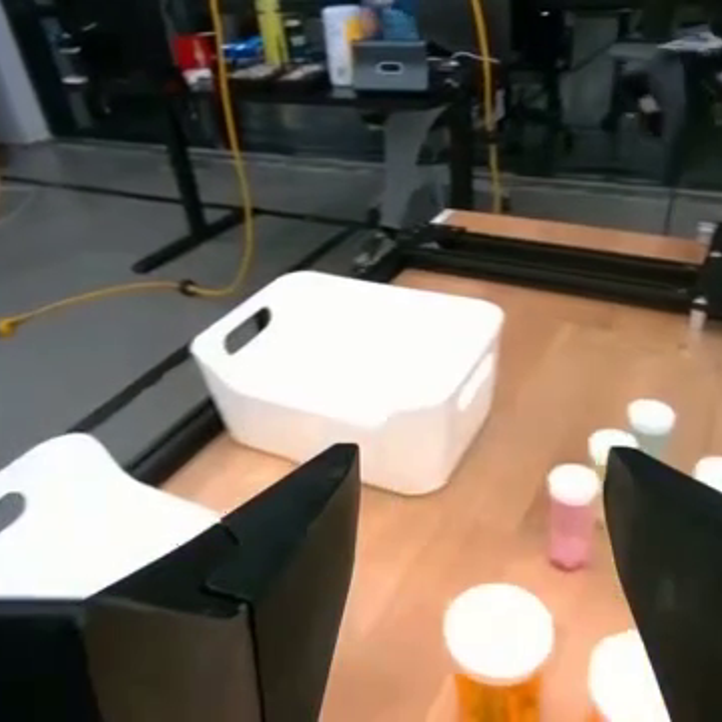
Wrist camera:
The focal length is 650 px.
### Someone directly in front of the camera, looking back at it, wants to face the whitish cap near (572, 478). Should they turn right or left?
Left

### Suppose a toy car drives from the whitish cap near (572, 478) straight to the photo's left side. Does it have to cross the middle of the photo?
Yes

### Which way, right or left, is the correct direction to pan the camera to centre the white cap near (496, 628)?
Right

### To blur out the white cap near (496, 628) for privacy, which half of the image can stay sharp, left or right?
Left

